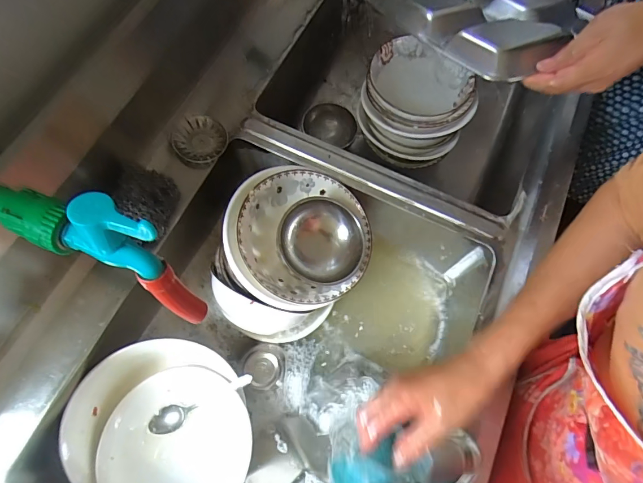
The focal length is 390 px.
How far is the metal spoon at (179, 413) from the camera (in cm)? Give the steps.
Edge pixels: (148, 429), (252, 377)
Actual span across the view ~ 16.0 cm
Span in pixels = sqrt((252 - 148)**2 + (429 - 377)**2) = 116 px
Distance = focal length * actual span / span in pixels = 390 * 16.0 / 116 = 53.8 cm
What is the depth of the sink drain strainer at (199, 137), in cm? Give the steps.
Edge pixels: (169, 140), (229, 140)
Actual span across the view ~ 8.5 cm
Span in pixels = 229 - 169 = 60 px
Distance = focal length * actual span / span in pixels = 390 * 8.5 / 60 = 55.2 cm
